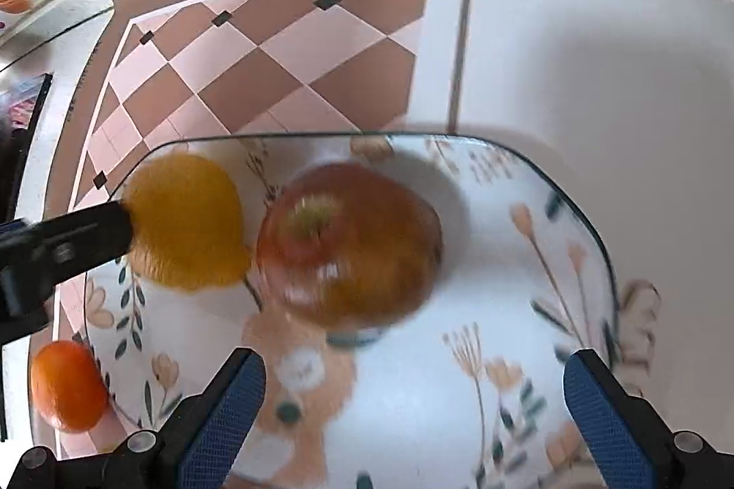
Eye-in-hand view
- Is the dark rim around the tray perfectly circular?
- No, the tray's rim is squarish with rounded corners.
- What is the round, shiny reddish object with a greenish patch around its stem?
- An apple
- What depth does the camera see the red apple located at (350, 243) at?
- ~126 mm
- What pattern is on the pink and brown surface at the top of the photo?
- Diamond-shaped checks
